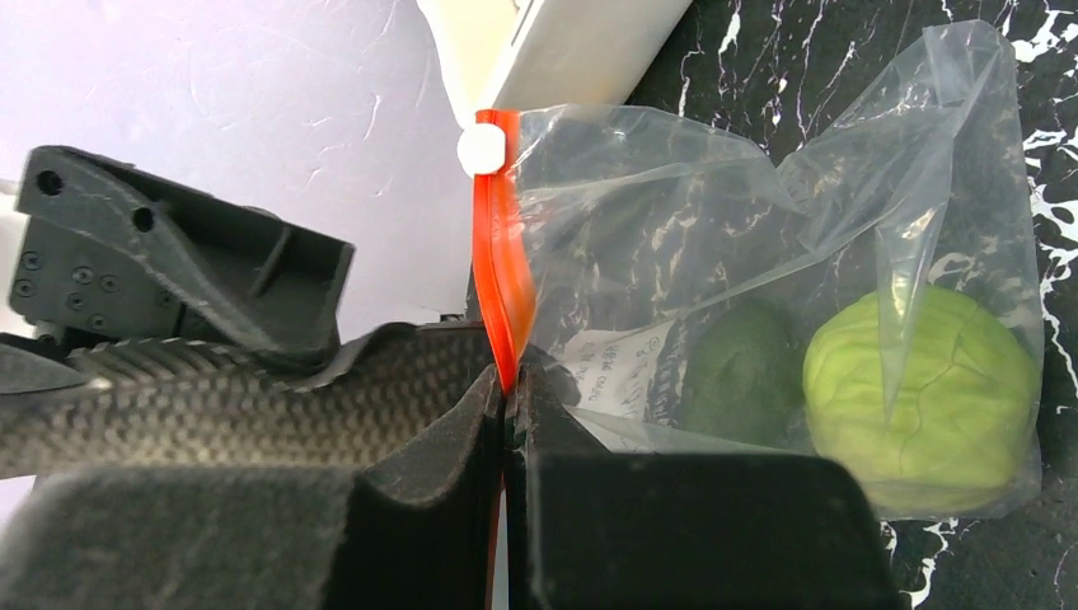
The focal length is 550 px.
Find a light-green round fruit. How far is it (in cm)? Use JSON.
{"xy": [933, 463], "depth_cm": 23.8}
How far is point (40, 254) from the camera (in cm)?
18.3
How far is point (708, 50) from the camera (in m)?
0.421
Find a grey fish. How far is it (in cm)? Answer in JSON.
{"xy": [181, 403], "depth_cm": 16.5}
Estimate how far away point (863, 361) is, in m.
0.257
